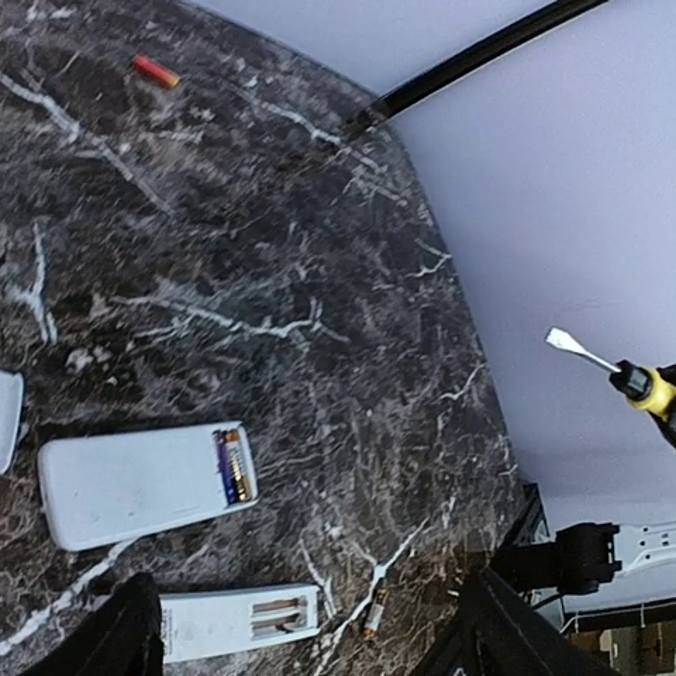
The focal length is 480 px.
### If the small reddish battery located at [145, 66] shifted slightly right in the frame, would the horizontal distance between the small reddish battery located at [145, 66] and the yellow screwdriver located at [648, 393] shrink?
yes

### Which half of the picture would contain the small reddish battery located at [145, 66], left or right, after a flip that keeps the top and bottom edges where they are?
right

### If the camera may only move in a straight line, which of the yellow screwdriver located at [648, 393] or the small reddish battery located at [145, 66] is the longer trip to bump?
the small reddish battery

